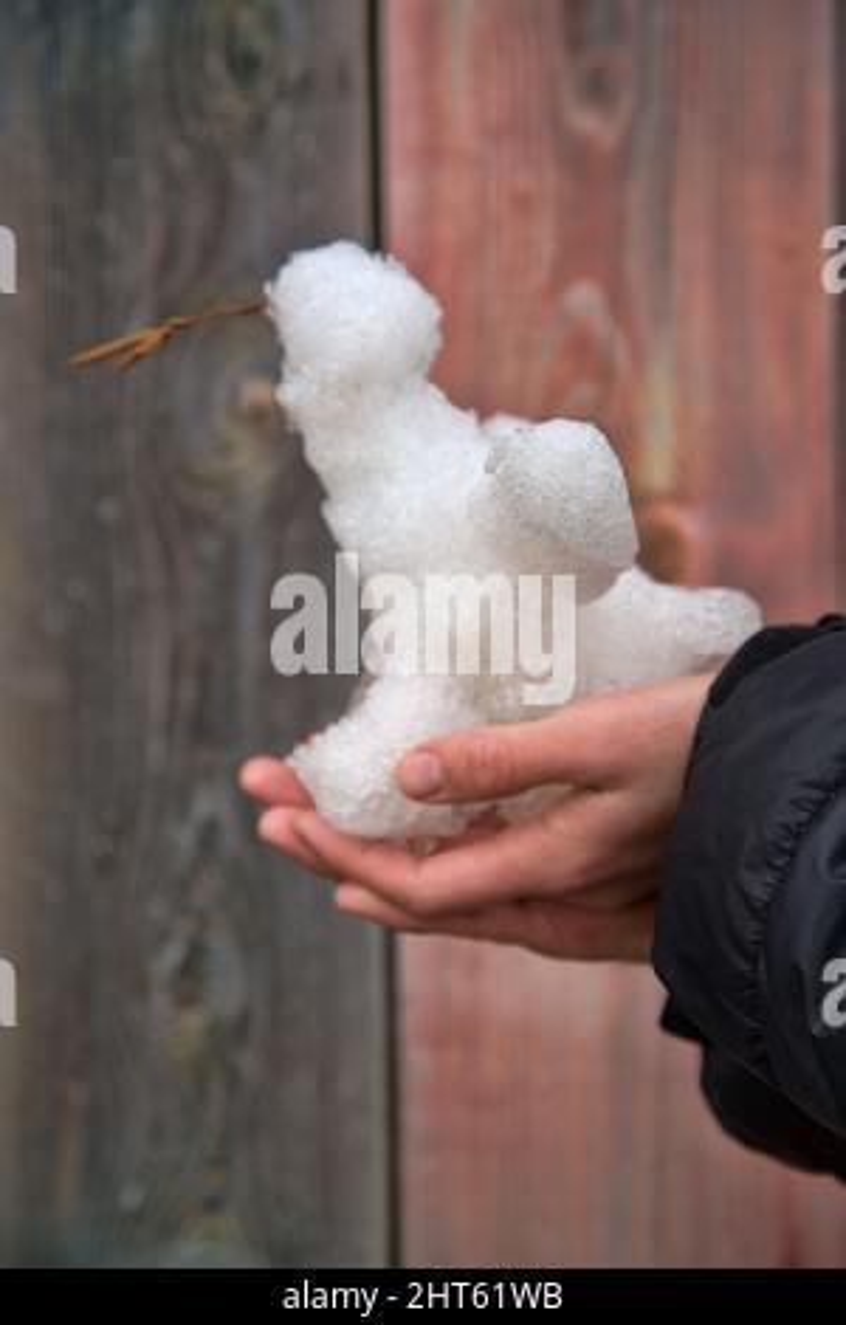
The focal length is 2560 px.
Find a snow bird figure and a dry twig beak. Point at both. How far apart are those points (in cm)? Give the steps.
Snow bird figure: at (455, 537), depth ≈ 85.6 cm
Dry twig beak: at (159, 336), depth ≈ 85.6 cm
Difference across the image ≈ 11.9 cm
Depth difference = 85.6 - 85.6 = 0.0 cm
Distance = √(difference across the image² + depth difference²) = √(11.9² + 0.0²) = 11.9 cm
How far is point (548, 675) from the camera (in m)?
0.880
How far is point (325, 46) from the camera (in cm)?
114.6
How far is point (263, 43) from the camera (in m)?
1.148
